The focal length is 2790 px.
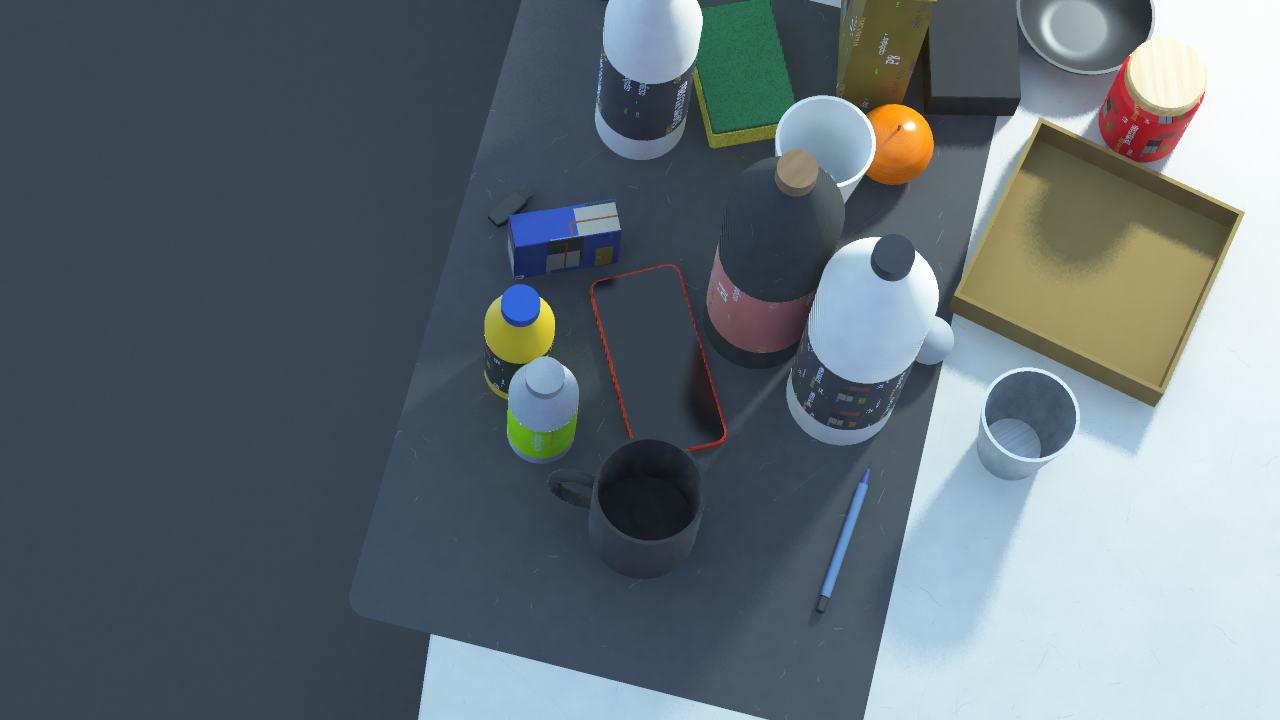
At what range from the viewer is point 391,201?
3028mm

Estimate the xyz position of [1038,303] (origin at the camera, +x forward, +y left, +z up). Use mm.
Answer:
(2302, -329, 47)

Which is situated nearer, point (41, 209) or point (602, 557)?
point (602, 557)

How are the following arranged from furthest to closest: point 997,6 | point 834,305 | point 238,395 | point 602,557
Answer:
point 238,395 > point 997,6 > point 602,557 > point 834,305

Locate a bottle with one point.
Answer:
(771, 258)

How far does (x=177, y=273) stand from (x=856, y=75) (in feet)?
3.194

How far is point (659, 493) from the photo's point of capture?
222.8 centimetres

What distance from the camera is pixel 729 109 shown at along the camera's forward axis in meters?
2.309

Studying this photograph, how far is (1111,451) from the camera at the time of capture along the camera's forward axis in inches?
89.22

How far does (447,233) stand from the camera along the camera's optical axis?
3019mm

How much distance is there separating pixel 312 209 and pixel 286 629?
0.466m

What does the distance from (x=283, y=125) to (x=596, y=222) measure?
0.906 m

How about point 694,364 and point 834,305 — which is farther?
point 694,364

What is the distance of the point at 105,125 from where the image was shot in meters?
3.038

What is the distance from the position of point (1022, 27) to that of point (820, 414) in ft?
1.308

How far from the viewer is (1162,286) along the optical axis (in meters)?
2.313

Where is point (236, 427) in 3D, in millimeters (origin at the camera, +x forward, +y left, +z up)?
(2933, 424, -71)

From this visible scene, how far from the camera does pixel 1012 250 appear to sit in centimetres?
231.6
